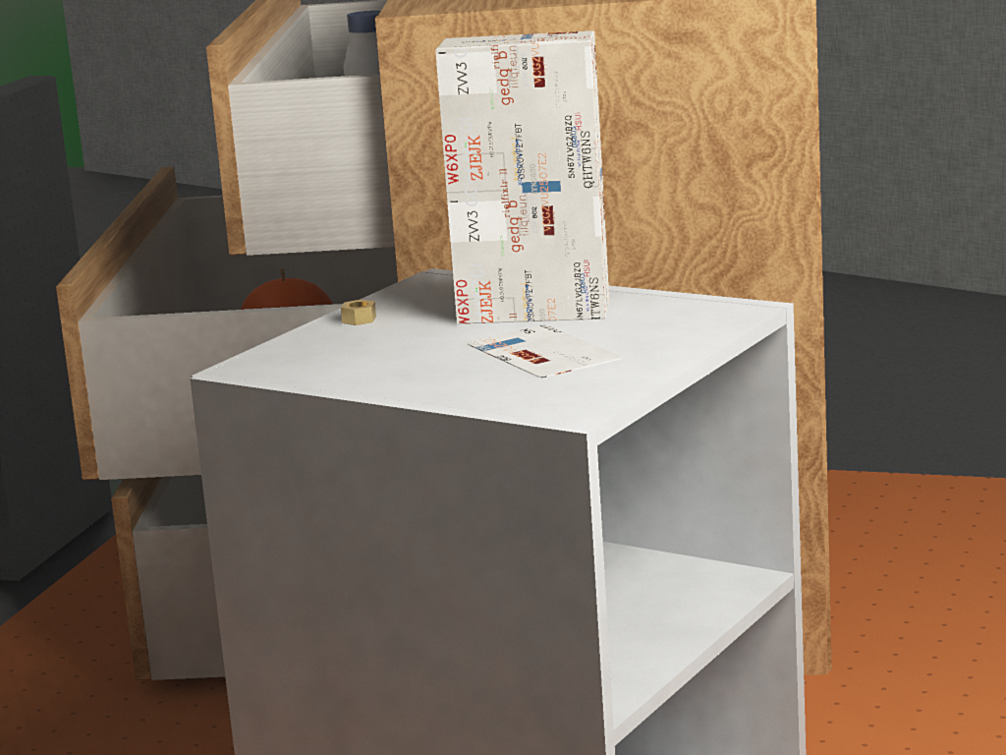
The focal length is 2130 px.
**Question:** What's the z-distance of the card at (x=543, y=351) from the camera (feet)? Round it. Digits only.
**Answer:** 4

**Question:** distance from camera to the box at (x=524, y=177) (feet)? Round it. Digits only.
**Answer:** 4

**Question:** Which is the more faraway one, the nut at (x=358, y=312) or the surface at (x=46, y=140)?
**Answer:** surface at (x=46, y=140)

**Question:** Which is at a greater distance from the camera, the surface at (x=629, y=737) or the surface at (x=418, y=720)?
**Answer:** surface at (x=629, y=737)

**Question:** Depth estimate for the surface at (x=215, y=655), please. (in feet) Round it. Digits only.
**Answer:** 5

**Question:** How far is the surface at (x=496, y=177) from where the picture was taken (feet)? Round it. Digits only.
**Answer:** 4

